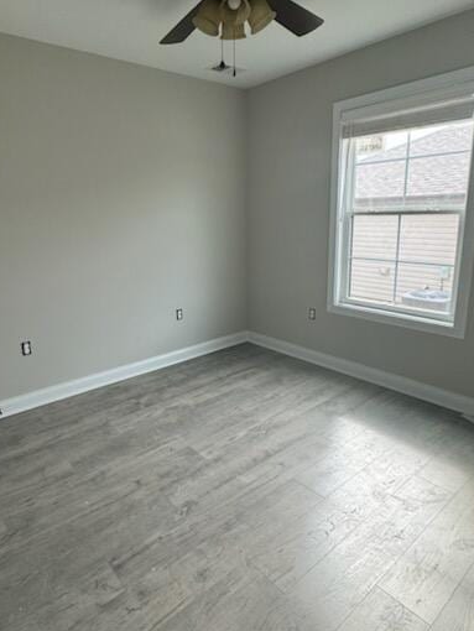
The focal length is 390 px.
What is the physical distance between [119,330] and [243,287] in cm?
152

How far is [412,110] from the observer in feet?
9.34

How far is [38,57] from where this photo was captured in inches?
98.8

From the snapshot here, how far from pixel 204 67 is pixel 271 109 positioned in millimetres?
798

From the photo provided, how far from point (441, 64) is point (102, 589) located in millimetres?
3500

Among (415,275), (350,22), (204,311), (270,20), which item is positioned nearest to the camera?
(270,20)

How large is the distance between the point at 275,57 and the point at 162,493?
3.20m

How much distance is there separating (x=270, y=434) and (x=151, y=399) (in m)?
1.01

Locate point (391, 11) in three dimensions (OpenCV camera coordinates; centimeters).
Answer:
(94, -188, 241)

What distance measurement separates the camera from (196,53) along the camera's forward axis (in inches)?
112

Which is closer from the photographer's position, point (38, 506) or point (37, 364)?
point (38, 506)

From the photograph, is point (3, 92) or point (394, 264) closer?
point (3, 92)

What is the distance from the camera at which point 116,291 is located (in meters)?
3.25

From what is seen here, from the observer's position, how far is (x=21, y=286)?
2.72 meters

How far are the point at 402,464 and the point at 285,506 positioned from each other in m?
0.79

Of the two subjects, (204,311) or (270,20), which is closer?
(270,20)

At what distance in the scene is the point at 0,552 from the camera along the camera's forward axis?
1661 mm

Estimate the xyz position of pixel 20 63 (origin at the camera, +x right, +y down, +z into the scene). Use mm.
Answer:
(-1482, -1718, 2441)

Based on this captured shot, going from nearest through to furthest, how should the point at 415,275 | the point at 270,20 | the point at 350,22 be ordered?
the point at 270,20 < the point at 350,22 < the point at 415,275

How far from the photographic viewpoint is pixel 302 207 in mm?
3636

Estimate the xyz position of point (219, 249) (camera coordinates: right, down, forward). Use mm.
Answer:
(-203, -691, 3973)

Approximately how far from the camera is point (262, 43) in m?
2.74

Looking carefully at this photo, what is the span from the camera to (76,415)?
2810mm
